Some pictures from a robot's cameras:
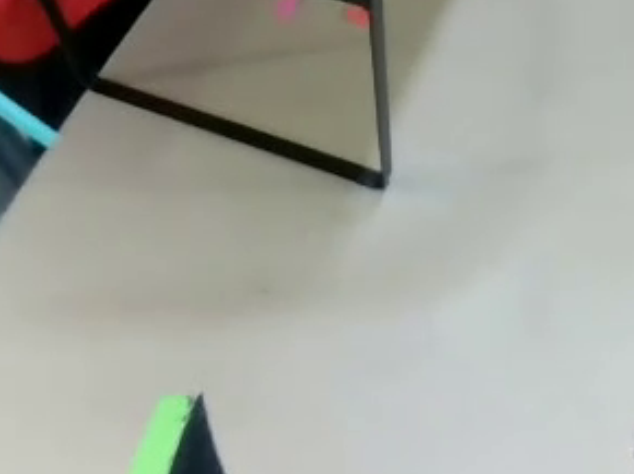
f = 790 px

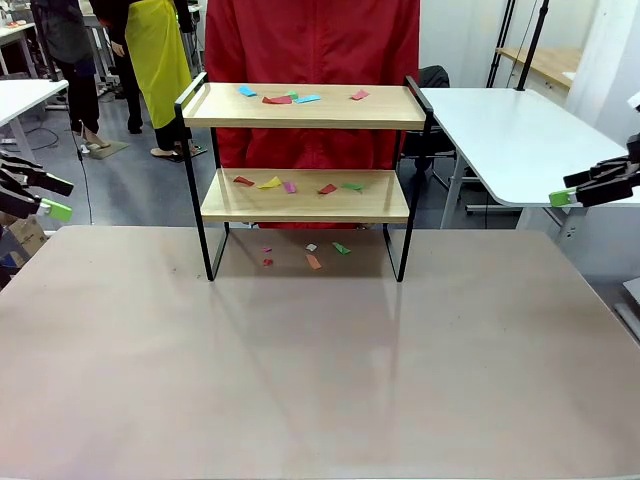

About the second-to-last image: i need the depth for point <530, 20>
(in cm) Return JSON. {"answer_cm": 47.3}
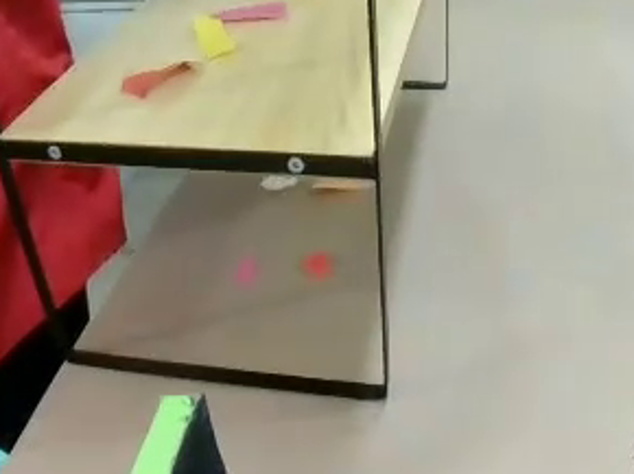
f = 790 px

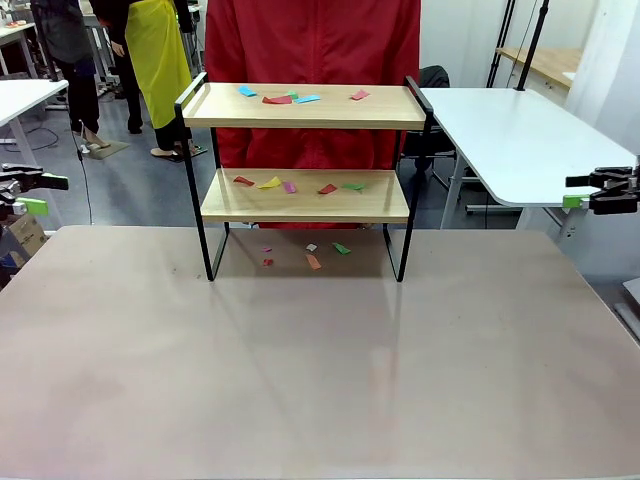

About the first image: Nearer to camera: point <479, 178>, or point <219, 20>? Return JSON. {"answer": "point <479, 178>"}
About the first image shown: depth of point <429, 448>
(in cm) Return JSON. {"answer_cm": 37.2}
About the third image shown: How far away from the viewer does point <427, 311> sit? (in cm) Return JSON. {"answer_cm": 50.4}
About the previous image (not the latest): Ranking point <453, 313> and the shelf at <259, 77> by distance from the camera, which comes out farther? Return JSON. {"answer": "point <453, 313>"}
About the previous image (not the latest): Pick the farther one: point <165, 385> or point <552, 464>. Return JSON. {"answer": "point <165, 385>"}
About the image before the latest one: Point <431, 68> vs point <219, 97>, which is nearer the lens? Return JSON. {"answer": "point <219, 97>"}
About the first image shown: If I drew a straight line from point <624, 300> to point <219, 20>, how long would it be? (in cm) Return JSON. {"answer_cm": 30.4}
